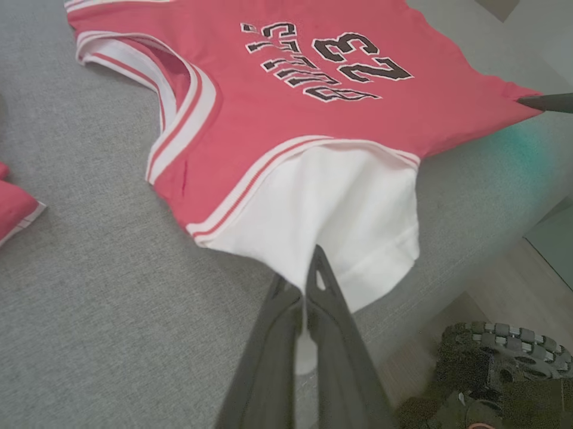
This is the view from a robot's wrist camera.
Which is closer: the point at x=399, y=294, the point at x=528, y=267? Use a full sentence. The nearer to the camera, of the point at x=399, y=294 and the point at x=528, y=267, is the point at x=399, y=294.
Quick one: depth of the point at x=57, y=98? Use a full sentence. The point at x=57, y=98 has a depth from the camera of 8.7 inches.
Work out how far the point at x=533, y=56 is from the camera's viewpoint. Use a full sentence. In camera coordinates, the point at x=533, y=56 has a depth of 18.9 inches.
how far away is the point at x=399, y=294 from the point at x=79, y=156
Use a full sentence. The point at x=399, y=294 lies at a distance from the point at x=79, y=156 of about 10.0 inches.
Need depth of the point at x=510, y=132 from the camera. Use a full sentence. The point at x=510, y=132 has a depth from the camera of 13.7 inches.
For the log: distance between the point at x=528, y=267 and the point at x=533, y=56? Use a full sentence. Between the point at x=528, y=267 and the point at x=533, y=56, the distance is 21.4 inches.
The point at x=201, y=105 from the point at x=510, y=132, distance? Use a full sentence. A string stretched from the point at x=201, y=105 to the point at x=510, y=132 would measure 14.4 inches.
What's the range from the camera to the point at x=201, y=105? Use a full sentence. Looking through the camera, the point at x=201, y=105 is about 8.6 inches away.
